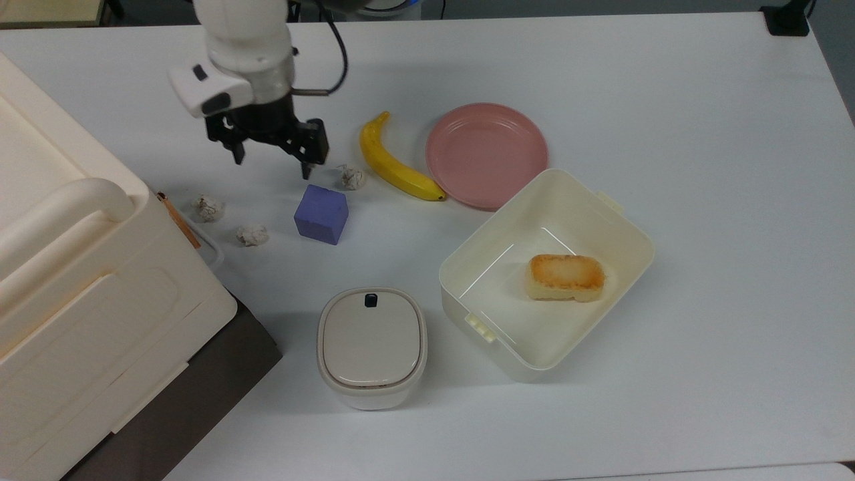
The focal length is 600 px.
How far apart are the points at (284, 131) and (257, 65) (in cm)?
13.3
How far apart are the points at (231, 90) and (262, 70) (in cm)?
3.9
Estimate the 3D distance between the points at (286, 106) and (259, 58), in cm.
9.4
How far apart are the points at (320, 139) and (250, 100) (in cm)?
12.4
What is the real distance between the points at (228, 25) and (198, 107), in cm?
10.0
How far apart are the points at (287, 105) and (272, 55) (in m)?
0.091
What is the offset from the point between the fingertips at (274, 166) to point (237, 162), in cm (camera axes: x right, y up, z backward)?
-4.7, 0.4, 1.2
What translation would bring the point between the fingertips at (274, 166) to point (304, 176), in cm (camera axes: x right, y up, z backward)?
4.5, -1.5, 1.2
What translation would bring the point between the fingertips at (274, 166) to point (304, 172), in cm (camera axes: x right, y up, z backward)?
4.5, -1.1, 2.1
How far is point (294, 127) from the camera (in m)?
0.727
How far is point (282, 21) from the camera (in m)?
0.584
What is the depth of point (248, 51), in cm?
58.8
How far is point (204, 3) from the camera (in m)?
0.543
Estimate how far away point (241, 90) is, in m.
0.622
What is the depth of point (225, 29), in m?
0.560
